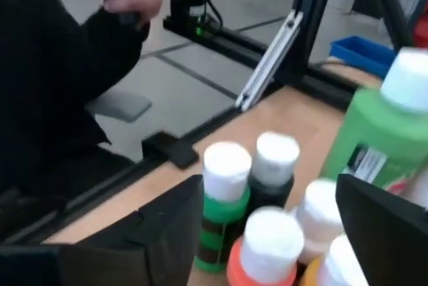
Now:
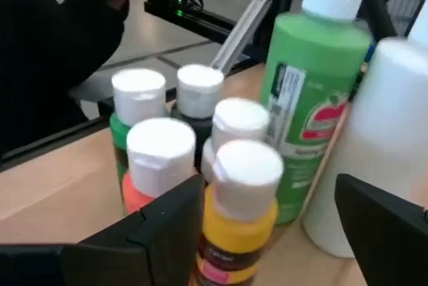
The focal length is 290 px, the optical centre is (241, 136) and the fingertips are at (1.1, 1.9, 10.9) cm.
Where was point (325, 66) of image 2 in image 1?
[405, 152]
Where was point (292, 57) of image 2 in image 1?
[373, 140]
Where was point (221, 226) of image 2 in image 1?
out of view
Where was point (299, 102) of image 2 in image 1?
[376, 179]
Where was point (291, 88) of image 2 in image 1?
[371, 167]
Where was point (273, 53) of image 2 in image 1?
[349, 130]
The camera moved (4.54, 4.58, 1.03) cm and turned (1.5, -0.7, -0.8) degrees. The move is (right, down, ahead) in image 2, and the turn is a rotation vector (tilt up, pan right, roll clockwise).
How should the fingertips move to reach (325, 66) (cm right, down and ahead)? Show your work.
In image 1: (405, 152)
Lens distortion: small
With the camera's turn undone = (405, 152) rotated by (-1.5, 0.7, 0.8) degrees = (410, 162)
Disparity in y = 162 - 66 = 96 px
Pixels from centre = 162 - 136 = 26 px
Depth = (focal length * move down - pixels from centre * move ahead) / disparity = (290 * 4.58 - 26 * 1.03) / 96 = (1328.2 - 26.78) / 96 = 1301.42 / 96 = 13.6 cm
Right of the camera = (x - centre x) * depth / focal length = (325 - 241) * 13.6 / 290 = 3.9 cm
Down from the camera = (y - centre y) * depth / focal length = (66 - 136) * 13.6 / 290 = -3.3 cm
Offset = (right, down, depth) - fingertips = (3.9, -3.3, 13.6) - (1.1, 1.9, 10.9) = (2.8, -5.2, 2.7) cm
Would the fingertips close on that exact spot? no
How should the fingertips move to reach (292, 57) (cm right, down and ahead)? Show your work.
In image 1: (373, 140)
Lens distortion: small
With the camera's turn undone = (373, 140) rotated by (-1.5, 0.7, 0.8) degrees = (377, 150)
Disparity in y = 150 - 57 = 93 px
Pixels from centre = 150 - 136 = 14 px
Depth = (focal length * move down - pixels from centre * move ahead) / disparity = (290 * 4.58 - 14 * 1.03) / 93 = (1328.2 - 14.42) / 93 = 1313.78 / 93 = 14.1 cm
Right of the camera = (x - centre x) * depth / focal length = (292 - 241) * 14.1 / 290 = 2.5 cm
Down from the camera = (y - centre y) * depth / focal length = (57 - 136) * 14.1 / 290 = -3.8 cm
Offset = (right, down, depth) - fingertips = (2.5, -3.8, 14.1) - (1.1, 1.9, 10.9) = (1.4, -5.7, 3.2) cm
Would the fingertips close on that exact spot? no
